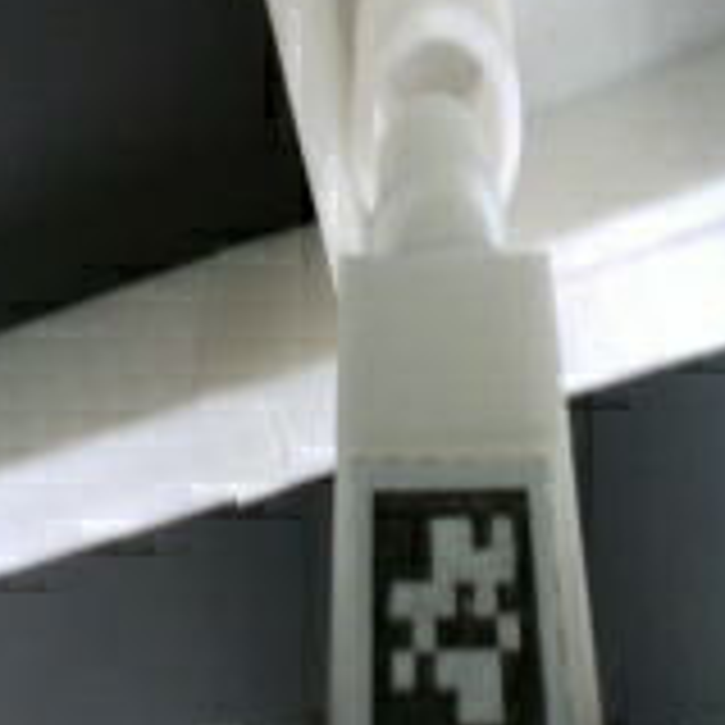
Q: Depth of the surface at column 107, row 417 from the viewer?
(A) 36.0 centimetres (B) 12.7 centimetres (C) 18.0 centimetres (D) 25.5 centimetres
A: C
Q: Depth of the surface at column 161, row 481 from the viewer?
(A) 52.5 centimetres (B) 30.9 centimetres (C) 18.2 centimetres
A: C
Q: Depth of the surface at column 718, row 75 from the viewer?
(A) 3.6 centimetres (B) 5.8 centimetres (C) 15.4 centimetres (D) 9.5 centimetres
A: C
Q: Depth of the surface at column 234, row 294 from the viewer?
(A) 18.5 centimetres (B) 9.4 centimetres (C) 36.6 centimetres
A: A
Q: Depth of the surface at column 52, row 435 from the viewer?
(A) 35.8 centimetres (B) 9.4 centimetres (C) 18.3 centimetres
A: C
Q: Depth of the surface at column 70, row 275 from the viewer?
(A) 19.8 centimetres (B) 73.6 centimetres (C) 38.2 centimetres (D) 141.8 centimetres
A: A
